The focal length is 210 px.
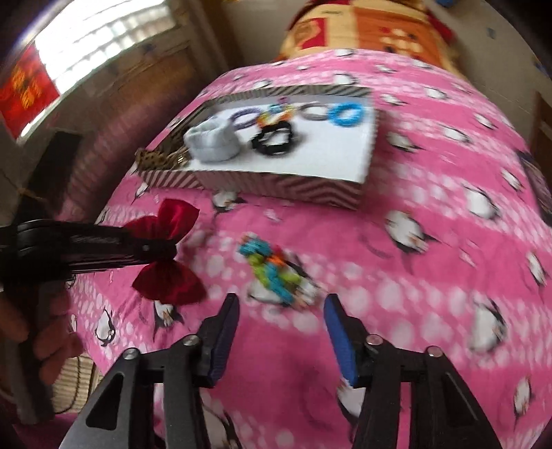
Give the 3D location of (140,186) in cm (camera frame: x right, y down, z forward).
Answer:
(-24.4, -10.4, 31.2)

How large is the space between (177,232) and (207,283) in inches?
2.32

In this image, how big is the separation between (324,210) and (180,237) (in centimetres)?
14.3

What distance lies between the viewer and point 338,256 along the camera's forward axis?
0.168 m

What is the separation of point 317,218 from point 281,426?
0.575 feet

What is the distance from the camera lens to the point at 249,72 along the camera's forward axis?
1.475 feet

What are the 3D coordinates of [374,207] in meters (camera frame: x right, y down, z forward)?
(0.090, -0.035, 0.181)

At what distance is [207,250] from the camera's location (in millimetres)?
203

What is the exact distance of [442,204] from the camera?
163 mm

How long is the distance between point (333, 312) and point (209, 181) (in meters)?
0.195

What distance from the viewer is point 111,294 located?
0.688 ft

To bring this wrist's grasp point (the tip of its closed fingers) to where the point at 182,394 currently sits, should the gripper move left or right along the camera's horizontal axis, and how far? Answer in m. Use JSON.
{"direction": "left", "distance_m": 0.029}

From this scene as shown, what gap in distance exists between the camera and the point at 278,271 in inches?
6.45

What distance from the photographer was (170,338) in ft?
0.540

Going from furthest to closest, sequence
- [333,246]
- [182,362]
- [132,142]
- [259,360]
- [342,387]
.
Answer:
1. [132,142]
2. [333,246]
3. [259,360]
4. [342,387]
5. [182,362]

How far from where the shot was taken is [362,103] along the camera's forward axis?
0.860 ft

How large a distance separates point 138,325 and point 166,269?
0.249ft

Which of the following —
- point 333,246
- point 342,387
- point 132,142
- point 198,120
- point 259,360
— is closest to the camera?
point 342,387

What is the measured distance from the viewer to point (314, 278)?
16.4 centimetres

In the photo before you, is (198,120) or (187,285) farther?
(198,120)

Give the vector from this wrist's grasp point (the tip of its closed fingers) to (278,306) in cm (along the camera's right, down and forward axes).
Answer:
(0.0, 1.1, 3.0)

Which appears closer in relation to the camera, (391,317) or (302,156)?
(391,317)

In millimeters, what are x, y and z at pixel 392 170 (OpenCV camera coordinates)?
(124, -81, 197)

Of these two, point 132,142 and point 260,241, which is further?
point 132,142

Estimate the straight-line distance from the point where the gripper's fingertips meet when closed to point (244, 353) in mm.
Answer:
56

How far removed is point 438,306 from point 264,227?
168 mm

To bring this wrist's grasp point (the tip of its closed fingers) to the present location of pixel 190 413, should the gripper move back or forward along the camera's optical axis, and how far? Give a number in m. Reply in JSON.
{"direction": "back", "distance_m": 0.089}
